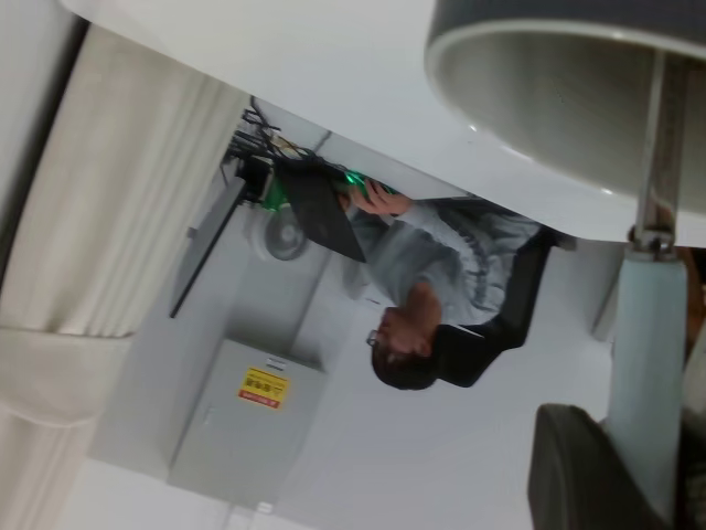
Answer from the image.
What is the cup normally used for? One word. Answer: Drinking
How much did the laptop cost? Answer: I can't tell the laptop's price from a photo.
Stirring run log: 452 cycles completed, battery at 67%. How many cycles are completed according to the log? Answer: The log says 452 cycles are completed.
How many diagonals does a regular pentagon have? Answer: A regular pentagon has five diagonals.
How far away does the seated person at (442,277) sit from the point where this was shot? [centimeters] Answer: Roughly 207.5 cm from the viewpoint.
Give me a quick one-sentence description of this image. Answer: A tilted view shows a cup with a light blue-handled utensil in it on a white surface, with a person sitting in a dark chair using a laptop in the background.
Is the camera closer to the spot at (353,508) than to the cup at (530,101)? Answer yes or no. Answer: No.
Which is nearest the camera out of the spot at (234,396) and the spot at (300,150)? Answer: The nearer one is the spot at (300,150).
Depth reading at the spoon at (651,364)? [centimeters] Answer: I'd say 10.1 cm.
